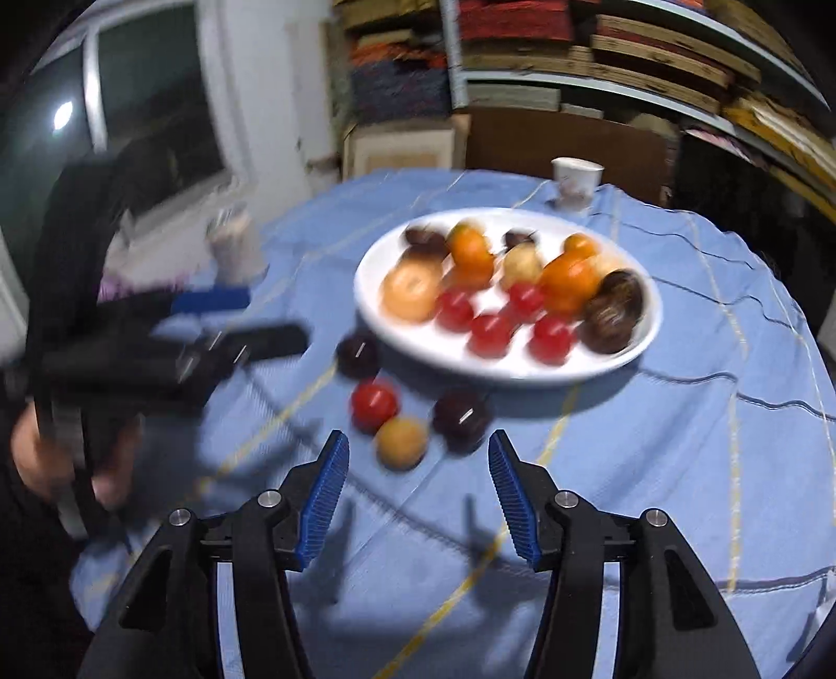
[INFO] the red tomato @ 374,405 distance from viewpoint: 18.0 cm
[INFO] the pale jar @ 235,245 distance from viewpoint: 31.0 cm
[INFO] the paper cup @ 575,180 distance from viewpoint: 37.6 cm
[INFO] the yellow-orange fruit @ 401,444 distance from viewpoint: 16.3 cm
